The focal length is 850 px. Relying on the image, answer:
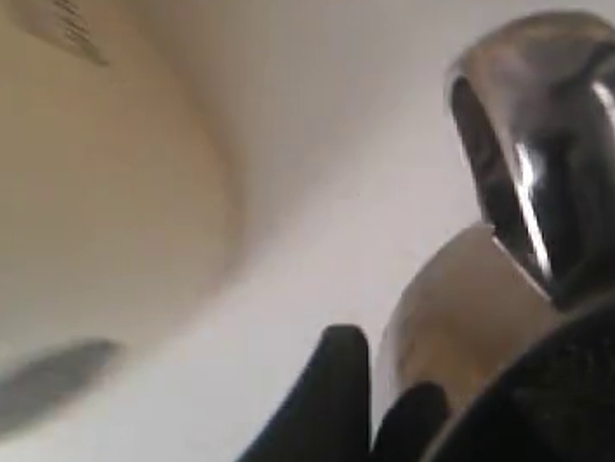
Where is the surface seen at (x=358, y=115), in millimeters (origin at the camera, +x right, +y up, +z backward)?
(17, 39, -289)

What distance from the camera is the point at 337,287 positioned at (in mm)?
294

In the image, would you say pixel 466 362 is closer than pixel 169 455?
Yes

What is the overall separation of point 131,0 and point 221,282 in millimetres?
110

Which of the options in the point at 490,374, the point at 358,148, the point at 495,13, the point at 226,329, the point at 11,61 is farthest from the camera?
the point at 226,329

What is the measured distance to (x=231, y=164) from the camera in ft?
1.00

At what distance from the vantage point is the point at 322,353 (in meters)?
0.11

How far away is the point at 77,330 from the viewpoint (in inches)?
10.03

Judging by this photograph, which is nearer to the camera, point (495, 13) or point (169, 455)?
point (495, 13)

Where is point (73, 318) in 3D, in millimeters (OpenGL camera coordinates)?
(-64, -24, -248)

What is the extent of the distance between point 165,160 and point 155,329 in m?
0.07

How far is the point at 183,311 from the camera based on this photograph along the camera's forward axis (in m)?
0.31

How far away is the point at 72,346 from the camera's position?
0.862ft

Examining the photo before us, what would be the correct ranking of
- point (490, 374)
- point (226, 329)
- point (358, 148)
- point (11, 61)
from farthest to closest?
point (226, 329) → point (358, 148) → point (11, 61) → point (490, 374)

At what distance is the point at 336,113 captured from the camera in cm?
29.3

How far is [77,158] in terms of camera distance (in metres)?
0.22

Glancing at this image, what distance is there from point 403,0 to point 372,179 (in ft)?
0.20

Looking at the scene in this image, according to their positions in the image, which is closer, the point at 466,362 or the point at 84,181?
the point at 466,362

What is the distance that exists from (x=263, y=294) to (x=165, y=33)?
0.10 meters

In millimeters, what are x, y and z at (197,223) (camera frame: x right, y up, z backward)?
(-35, 3, -280)

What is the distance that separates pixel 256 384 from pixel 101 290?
3.19 inches

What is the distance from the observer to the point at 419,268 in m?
0.28

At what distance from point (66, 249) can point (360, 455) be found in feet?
0.49
